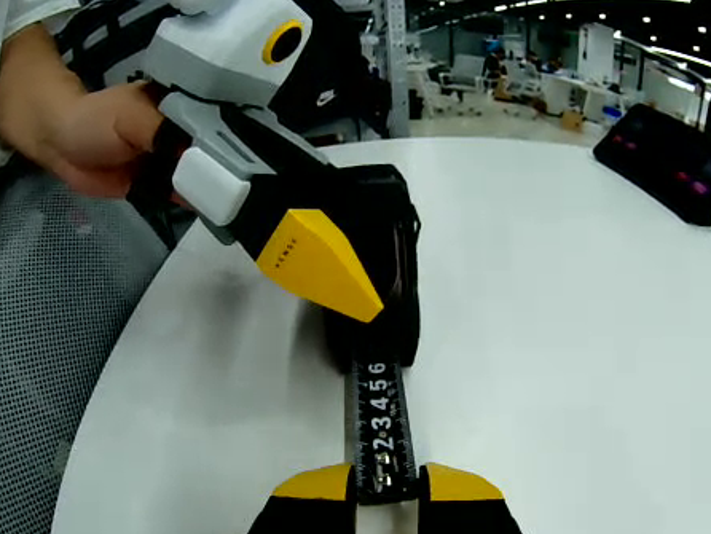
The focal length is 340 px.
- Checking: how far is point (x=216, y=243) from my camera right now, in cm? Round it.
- 31 cm
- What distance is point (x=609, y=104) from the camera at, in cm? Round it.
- 291 cm
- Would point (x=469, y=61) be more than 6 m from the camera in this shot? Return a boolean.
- false
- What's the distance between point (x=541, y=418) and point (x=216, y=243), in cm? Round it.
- 30 cm
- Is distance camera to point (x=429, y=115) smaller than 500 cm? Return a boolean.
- true
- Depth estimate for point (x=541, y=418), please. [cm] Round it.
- 13 cm
